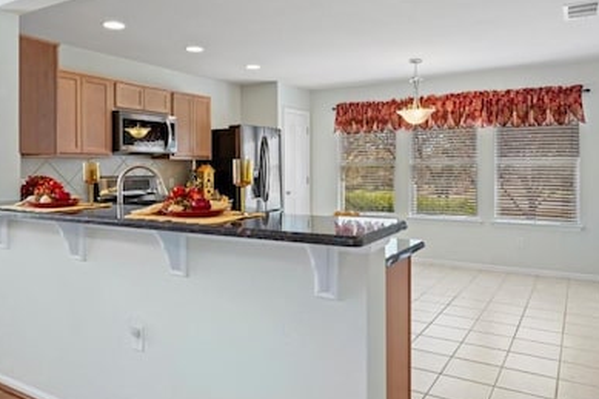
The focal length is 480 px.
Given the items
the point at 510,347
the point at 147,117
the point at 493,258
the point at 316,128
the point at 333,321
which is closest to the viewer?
the point at 333,321

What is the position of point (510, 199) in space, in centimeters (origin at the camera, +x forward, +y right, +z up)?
(601, 259, 1)

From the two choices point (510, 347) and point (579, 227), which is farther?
point (579, 227)

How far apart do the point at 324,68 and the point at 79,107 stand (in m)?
2.79

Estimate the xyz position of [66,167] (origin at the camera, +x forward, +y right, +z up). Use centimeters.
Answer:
(468, -231, 33)

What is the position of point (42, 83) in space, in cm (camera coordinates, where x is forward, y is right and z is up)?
(337, -186, 84)

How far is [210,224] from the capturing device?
1.85 m

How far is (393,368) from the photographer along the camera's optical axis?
220cm

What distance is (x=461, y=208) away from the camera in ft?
20.7

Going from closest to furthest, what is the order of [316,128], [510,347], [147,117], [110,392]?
1. [110,392]
2. [510,347]
3. [147,117]
4. [316,128]

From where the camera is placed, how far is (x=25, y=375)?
2.77 m

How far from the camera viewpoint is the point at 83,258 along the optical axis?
96.4 inches

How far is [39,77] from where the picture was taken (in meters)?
3.34

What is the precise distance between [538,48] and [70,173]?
488 centimetres

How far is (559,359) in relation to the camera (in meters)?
3.40

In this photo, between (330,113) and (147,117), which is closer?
(147,117)

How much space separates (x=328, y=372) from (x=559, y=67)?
5284 mm

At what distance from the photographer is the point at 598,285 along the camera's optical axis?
5409 millimetres

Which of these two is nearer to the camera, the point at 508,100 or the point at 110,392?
the point at 110,392

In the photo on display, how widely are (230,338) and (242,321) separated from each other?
0.34ft

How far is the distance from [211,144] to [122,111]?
152 cm

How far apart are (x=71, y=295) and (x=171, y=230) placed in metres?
1.02

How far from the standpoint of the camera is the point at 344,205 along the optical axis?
7.22 m
